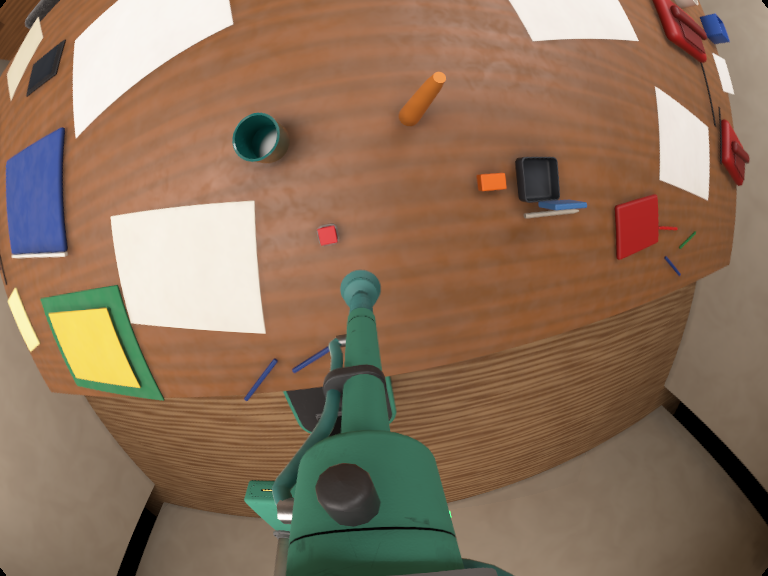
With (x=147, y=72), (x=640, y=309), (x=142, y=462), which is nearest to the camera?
(x=147, y=72)

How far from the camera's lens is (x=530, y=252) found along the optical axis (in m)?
0.53

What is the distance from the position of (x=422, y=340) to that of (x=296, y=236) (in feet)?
1.04

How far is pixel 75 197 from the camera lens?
377 mm

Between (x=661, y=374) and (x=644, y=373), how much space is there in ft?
1.62

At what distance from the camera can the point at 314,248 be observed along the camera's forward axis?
49.0cm

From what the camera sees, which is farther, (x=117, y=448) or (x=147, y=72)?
(x=117, y=448)

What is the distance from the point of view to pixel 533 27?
0.35m

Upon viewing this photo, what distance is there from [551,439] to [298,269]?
2551 mm

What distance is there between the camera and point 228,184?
17.08 inches

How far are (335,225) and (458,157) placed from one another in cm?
24.6

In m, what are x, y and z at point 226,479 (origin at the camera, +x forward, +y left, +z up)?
(1.823, 1.362, -1.656)

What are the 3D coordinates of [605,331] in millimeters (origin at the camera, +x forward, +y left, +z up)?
(1583, -1563, -307)

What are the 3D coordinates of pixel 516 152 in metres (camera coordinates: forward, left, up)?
(0.455, -0.248, 0.253)

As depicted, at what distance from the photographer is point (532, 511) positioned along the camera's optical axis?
1802 millimetres

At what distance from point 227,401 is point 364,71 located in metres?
1.81

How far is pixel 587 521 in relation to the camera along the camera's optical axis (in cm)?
147.4

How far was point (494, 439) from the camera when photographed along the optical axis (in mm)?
1824

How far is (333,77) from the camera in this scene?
38.7 centimetres

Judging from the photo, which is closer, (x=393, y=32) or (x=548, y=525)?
(x=393, y=32)

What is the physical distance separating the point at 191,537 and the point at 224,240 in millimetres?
3510

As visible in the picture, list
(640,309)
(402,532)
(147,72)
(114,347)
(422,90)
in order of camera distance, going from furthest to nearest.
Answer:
1. (640,309)
2. (114,347)
3. (147,72)
4. (422,90)
5. (402,532)
